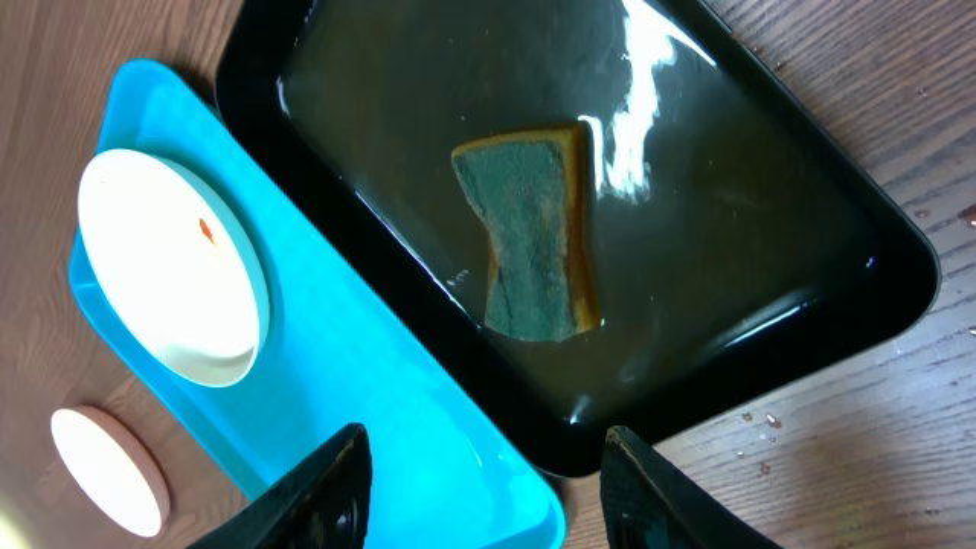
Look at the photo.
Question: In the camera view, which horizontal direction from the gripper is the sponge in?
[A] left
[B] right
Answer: [B]

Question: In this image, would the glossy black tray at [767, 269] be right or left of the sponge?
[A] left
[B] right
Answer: [B]

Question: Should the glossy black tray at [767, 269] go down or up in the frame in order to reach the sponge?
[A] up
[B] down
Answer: [A]

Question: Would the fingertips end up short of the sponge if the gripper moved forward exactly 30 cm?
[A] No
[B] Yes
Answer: [A]

